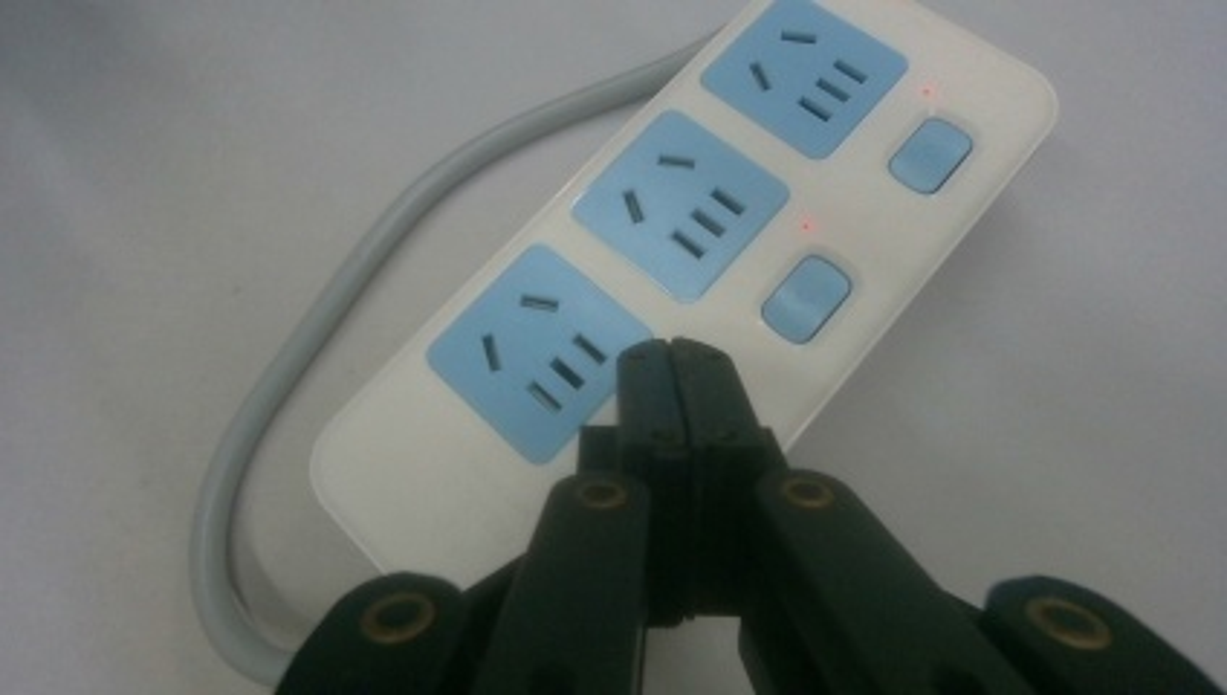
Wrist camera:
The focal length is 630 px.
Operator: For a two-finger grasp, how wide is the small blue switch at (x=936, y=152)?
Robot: 11 millimetres
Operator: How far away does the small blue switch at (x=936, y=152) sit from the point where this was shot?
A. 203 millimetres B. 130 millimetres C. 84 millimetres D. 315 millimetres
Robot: B
